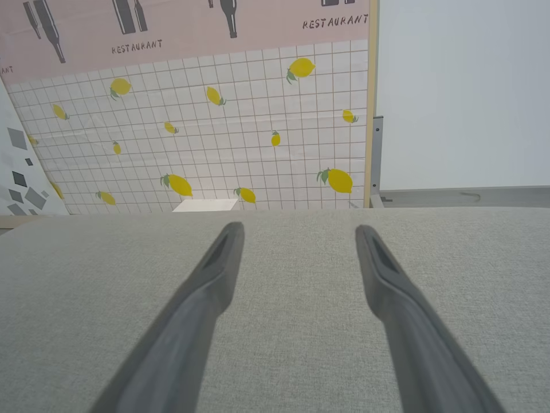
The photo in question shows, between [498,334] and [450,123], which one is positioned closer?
[498,334]

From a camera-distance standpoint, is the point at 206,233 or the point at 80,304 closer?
the point at 80,304

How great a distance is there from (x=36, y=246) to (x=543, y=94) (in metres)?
1.379

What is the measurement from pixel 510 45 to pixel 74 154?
1550 mm

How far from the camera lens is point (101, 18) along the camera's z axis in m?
0.853

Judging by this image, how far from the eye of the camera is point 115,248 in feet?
1.415

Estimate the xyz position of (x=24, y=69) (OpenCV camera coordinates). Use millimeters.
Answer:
(-866, -474, 981)

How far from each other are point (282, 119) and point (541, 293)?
30.33 inches

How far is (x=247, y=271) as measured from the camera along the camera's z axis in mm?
341

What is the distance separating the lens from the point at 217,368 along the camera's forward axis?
0.238 m

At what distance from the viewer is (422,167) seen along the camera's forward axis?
40.61 inches

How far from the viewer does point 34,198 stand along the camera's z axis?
128.6 centimetres

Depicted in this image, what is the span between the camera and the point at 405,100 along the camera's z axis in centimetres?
93.4

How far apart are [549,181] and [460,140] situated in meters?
0.373

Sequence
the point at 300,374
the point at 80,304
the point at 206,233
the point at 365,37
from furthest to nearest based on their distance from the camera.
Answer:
the point at 365,37
the point at 206,233
the point at 80,304
the point at 300,374

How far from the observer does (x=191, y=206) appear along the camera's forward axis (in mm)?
1059

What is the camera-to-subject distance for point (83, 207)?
1247 mm

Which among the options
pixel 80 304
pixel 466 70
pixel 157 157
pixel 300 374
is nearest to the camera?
pixel 300 374

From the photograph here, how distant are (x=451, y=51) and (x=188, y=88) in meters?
0.832

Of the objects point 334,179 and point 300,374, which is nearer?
point 300,374

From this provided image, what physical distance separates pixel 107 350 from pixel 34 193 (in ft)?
4.458

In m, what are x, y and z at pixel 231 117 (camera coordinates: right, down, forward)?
(-0.138, -0.289, 0.926)

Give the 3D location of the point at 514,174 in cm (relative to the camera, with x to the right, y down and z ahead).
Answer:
(87.9, -11.6, 97.4)
